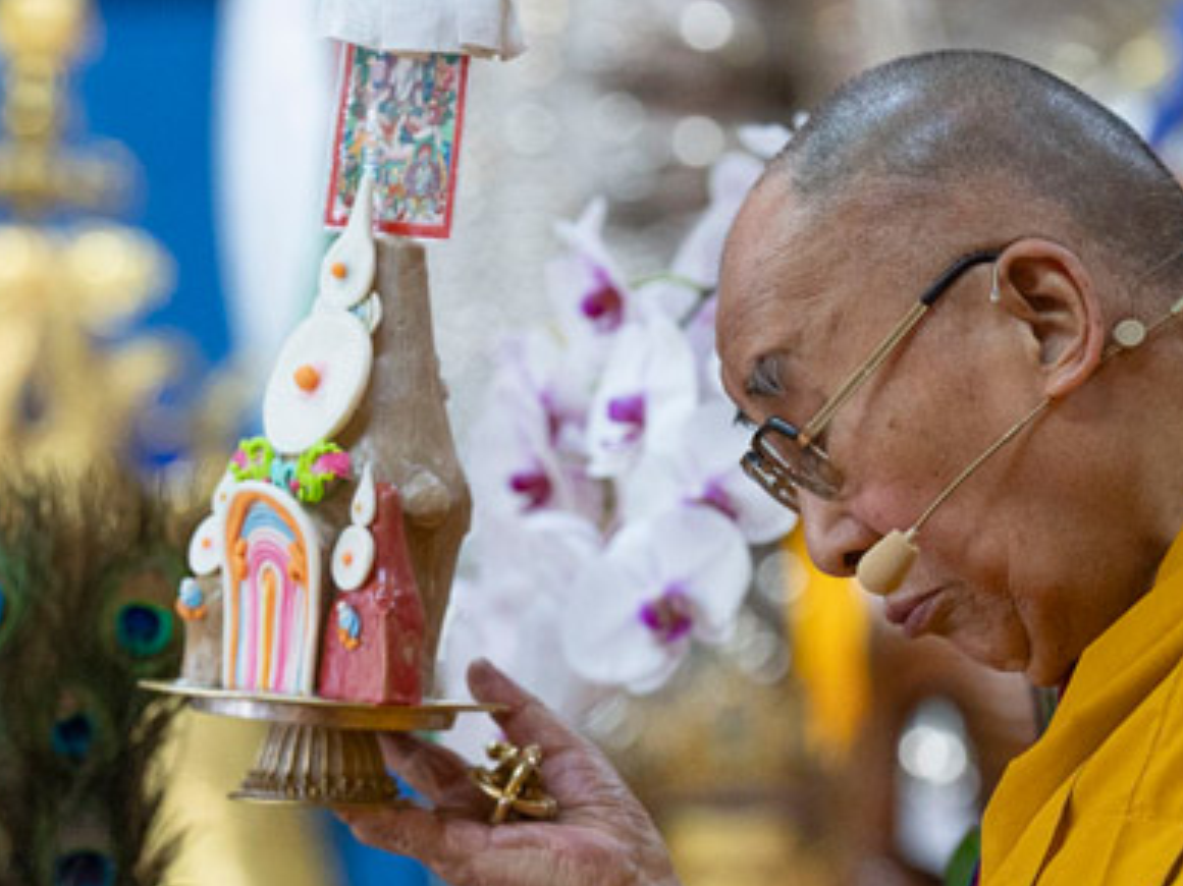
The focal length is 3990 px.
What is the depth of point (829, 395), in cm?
152.3
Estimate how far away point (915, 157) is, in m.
1.510
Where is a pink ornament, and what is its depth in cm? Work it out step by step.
Pixel: (380, 624)
Edges: (368, 704), (395, 490)
Span in the image = √((395 - 368)² + (704 - 490)²) = 216 px
Physical span ≈ 8.5 cm
Depth = focal length × physical span / span in the image = 3990 × 8.5 / 216 = 157.0 cm
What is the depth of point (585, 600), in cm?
184.1
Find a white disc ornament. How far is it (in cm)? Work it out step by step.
Pixel: (316, 380)
Edges: (282, 453), (353, 316)
Span in the image = √((353 - 282)² + (453 - 316)²) = 154 px
Physical span ≈ 6.2 cm
Depth = focal length × physical span / span in the image = 3990 × 6.2 / 154 = 160.6 cm
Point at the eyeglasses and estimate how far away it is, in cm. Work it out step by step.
Pixel: (802, 447)
Edges: (765, 490), (976, 252)
Span in the image = √((976 - 765)² + (490 - 252)²) = 318 px
Physical span ≈ 12.3 cm
Depth = focal length × physical span / span in the image = 3990 × 12.3 / 318 = 154.3 cm
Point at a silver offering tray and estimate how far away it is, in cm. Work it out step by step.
Pixel: (316, 743)
Edges: (145, 688), (493, 710)
Span in the image = √((493 - 145)² + (710 - 688)²) = 349 px
Physical span ≈ 13.9 cm
Depth = focal length × physical span / span in the image = 3990 × 13.9 / 349 = 158.9 cm
